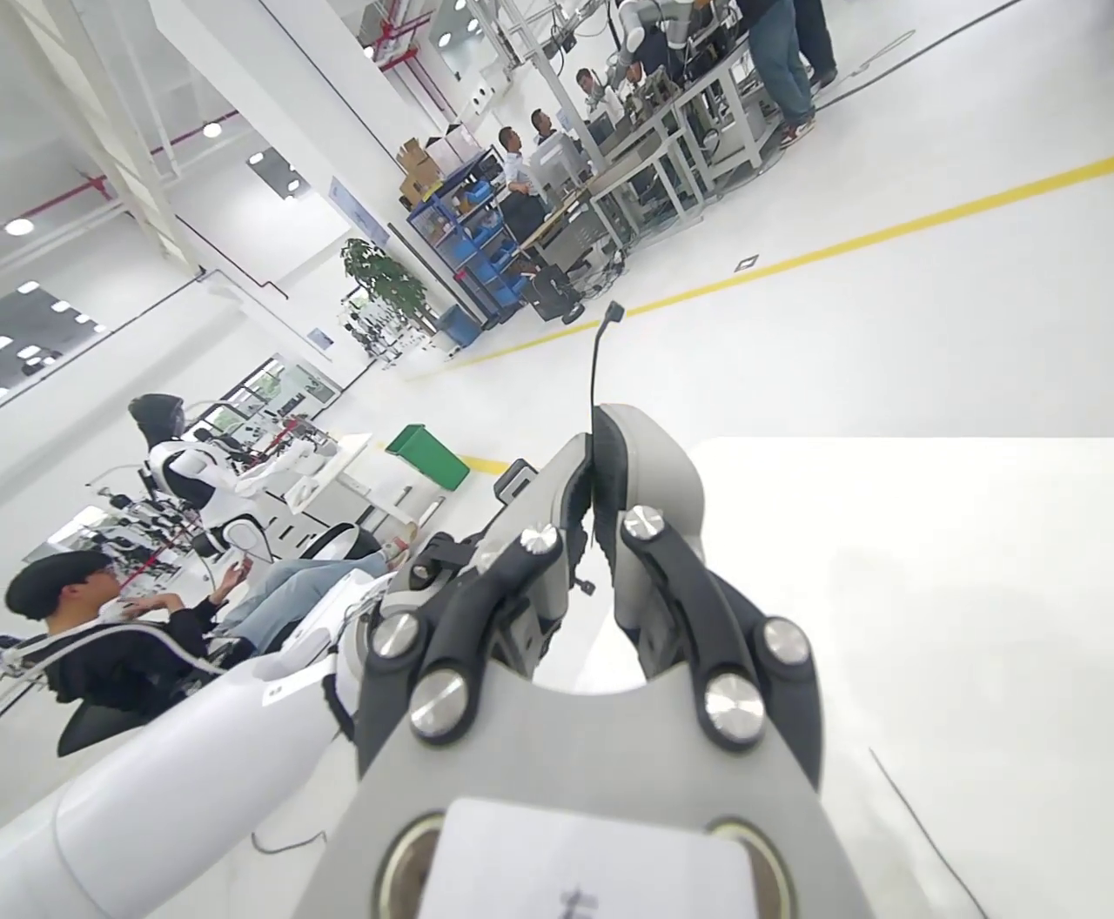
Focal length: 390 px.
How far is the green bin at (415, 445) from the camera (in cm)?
243.0
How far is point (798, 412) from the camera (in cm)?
142.1
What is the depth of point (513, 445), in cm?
253.2
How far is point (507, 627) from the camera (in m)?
0.08
